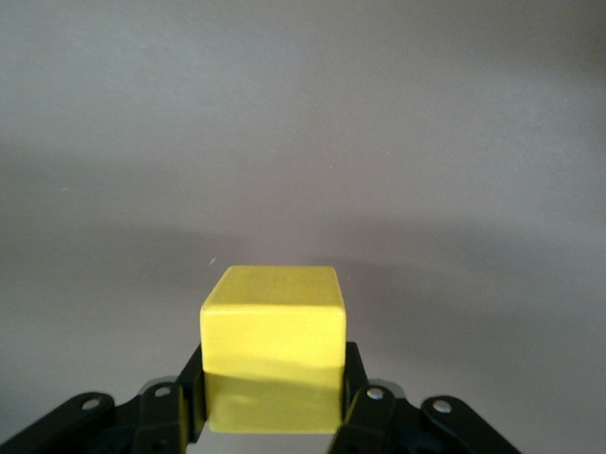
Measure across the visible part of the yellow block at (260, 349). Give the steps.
True size ≈ 4.8 cm
Edges: (202, 349), (344, 349)
Size in the image = 344 - 202 = 142 px
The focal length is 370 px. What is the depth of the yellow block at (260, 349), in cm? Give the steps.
Distance from the camera = focal length × true size / size in the image = 370 × 4.8 / 142 = 12.5 cm
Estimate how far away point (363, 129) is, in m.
0.267
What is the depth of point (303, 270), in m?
0.171
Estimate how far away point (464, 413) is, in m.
0.102
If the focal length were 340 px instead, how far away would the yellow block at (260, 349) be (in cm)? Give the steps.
Distance from the camera = focal length × true size / size in the image = 340 × 4.8 / 142 = 11.5 cm
